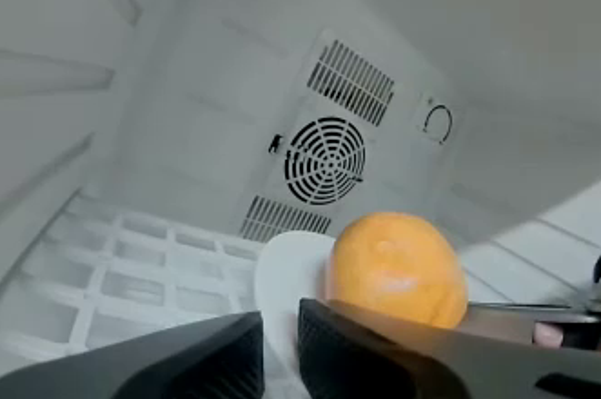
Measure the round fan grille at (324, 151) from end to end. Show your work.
Actual size ~ 7.8 cm
Edges: (324, 118), (324, 204)
Apparent size = 204 - 118 = 86 px
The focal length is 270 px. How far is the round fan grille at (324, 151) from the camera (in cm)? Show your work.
Depth = focal length * actual size / apparent size = 270 * 7.8 / 86 = 24.5 cm
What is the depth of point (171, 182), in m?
0.201
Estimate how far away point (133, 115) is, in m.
0.176
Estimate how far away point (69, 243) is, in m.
0.115
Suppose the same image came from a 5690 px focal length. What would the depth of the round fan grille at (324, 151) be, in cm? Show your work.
Depth = focal length * actual size / apparent size = 5690 * 7.8 / 86 = 516.1 cm
